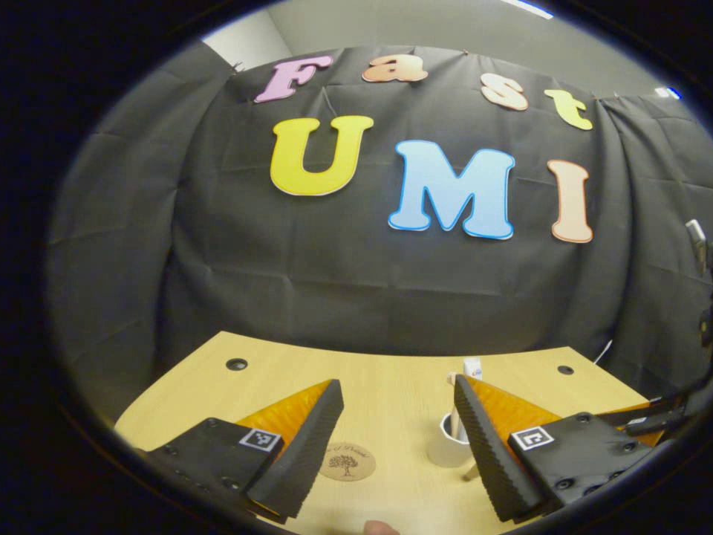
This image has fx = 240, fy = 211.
Along the camera's viewing axis, the cup at (448, 444) is 236 millimeters out.
The 3D distance between the spot at pixel (437, 99) and the cup at (448, 444) comes to 1149 millimeters.
Relative to the camera, the spot at pixel (375, 287) sits at a depth of 769 millimeters.
The depth of the spot at pixel (437, 99) is 668 millimeters.
